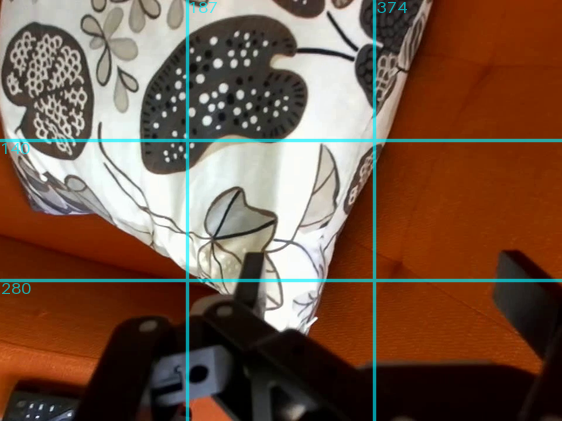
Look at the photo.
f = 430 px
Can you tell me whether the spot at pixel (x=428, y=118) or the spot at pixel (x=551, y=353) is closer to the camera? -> The spot at pixel (x=551, y=353)
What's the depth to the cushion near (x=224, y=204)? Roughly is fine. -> Approx. 37 cm
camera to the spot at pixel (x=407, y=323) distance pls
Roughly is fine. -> Approx. 36 cm
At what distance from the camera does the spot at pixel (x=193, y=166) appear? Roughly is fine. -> Approx. 37 cm
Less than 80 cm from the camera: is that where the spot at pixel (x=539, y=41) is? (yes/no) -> Yes
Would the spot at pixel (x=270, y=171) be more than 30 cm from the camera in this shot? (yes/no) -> Yes
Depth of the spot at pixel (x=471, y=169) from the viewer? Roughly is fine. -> Approx. 33 cm
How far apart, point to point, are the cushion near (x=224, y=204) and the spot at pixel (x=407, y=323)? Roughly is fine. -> Approx. 19 cm
